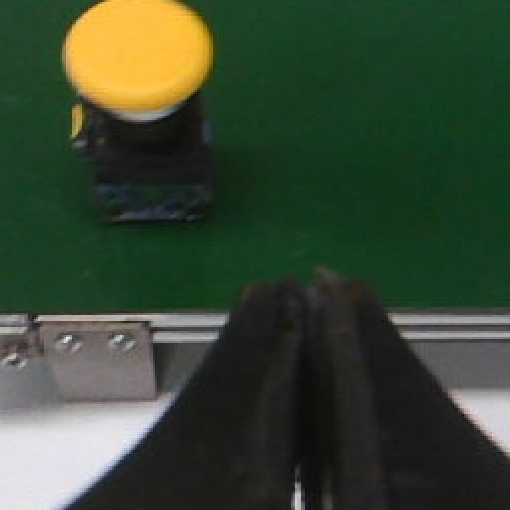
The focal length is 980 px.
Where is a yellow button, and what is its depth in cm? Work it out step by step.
Location: (137, 51)
Endpoints: (63, 54), (211, 54)
Size in the image = 211 − 63 = 148 px
Actual size ≈ 4.0 cm
Depth = focal length × actual size / size in the image = 980 × 4.0 / 148 = 26.5 cm
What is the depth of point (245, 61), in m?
0.352
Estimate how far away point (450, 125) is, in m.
0.343
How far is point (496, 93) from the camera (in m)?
0.353
